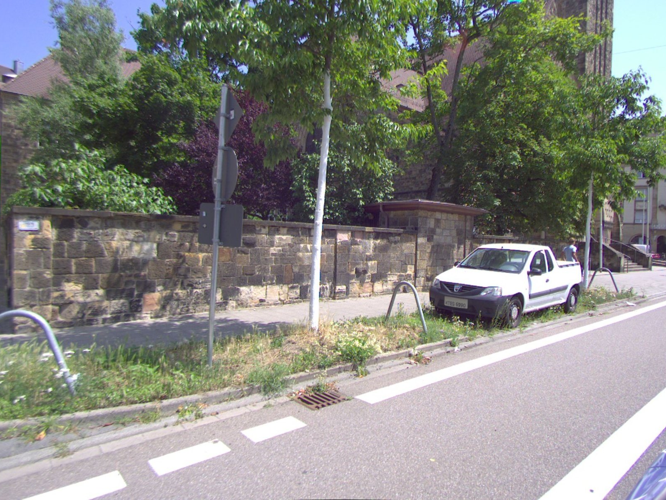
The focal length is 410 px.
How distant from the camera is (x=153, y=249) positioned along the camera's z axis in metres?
7.53

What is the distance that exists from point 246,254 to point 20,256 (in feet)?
12.2

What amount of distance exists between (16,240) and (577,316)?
34.7 feet

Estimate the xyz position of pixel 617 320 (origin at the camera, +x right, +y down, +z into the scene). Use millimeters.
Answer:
(5902, 1406, 8416)

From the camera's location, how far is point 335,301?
962 centimetres

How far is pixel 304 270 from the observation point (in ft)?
31.5

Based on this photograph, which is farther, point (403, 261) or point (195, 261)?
point (403, 261)

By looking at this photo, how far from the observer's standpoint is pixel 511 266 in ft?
26.8

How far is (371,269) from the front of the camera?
11003mm

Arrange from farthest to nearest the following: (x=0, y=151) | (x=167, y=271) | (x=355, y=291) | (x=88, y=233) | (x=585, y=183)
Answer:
1. (x=0, y=151)
2. (x=585, y=183)
3. (x=355, y=291)
4. (x=167, y=271)
5. (x=88, y=233)

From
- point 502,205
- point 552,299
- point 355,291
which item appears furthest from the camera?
point 502,205

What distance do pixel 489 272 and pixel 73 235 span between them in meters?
7.35

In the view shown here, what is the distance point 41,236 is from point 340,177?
32.1 feet

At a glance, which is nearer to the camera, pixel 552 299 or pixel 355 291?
pixel 552 299

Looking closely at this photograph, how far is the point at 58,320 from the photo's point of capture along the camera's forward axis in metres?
6.62

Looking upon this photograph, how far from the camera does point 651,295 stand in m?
12.8

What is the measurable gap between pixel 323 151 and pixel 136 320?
14.2ft

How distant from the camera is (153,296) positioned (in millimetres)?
7546

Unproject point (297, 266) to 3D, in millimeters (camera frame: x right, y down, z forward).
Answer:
(-798, 350, 9471)

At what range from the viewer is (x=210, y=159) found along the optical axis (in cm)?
1278

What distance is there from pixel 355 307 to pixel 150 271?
13.4 feet

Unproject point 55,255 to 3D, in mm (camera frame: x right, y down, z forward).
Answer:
(-4328, 83, 6572)
